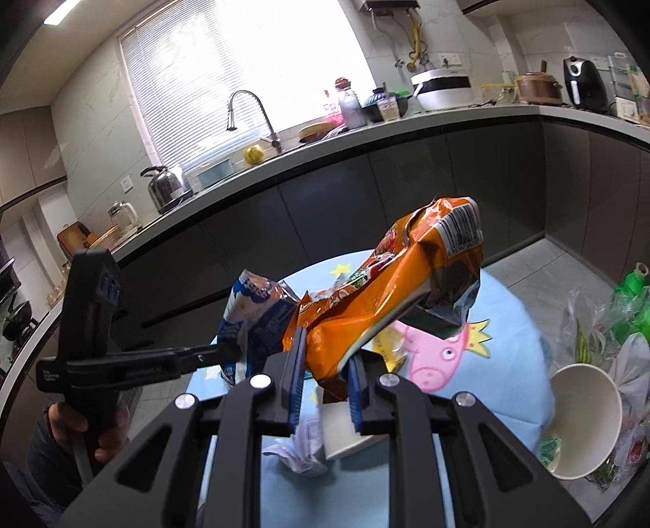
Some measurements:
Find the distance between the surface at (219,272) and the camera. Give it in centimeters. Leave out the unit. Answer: 98
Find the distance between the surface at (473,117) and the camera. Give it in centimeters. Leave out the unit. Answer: 76
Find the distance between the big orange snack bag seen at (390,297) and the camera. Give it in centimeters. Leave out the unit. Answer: 10
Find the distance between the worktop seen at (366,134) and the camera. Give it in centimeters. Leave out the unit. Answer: 78
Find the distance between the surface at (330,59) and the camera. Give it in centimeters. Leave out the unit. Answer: 103
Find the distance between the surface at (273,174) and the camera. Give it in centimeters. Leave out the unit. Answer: 82
